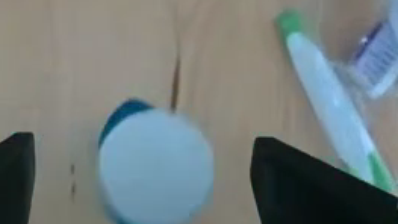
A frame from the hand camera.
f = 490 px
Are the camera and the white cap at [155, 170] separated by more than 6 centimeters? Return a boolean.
True
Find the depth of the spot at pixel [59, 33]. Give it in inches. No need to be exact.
About 7 inches.
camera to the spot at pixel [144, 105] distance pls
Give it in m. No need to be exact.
About 0.18 meters.
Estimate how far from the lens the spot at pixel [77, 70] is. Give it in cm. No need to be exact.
About 18 centimeters.
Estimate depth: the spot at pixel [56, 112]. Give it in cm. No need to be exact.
About 18 centimeters.
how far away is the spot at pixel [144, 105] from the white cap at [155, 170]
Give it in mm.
About 85 millimeters.
